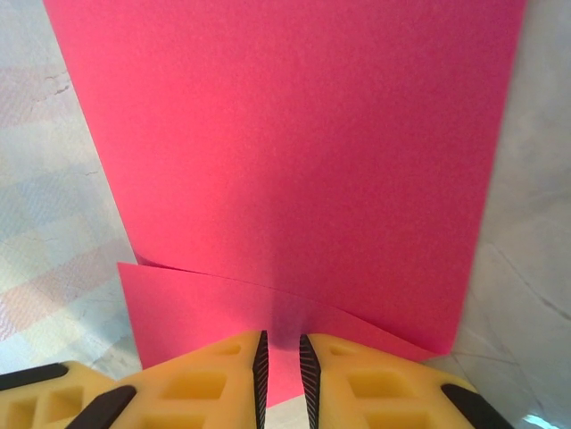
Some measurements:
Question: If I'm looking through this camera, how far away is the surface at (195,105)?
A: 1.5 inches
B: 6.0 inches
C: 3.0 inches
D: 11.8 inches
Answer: C

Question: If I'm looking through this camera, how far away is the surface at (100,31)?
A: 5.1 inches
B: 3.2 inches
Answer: B

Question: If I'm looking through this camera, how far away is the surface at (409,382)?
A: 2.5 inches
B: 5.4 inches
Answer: A

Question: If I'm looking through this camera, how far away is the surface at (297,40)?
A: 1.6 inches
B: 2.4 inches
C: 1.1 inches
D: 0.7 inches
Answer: B

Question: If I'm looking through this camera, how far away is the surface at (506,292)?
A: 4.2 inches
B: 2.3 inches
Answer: B

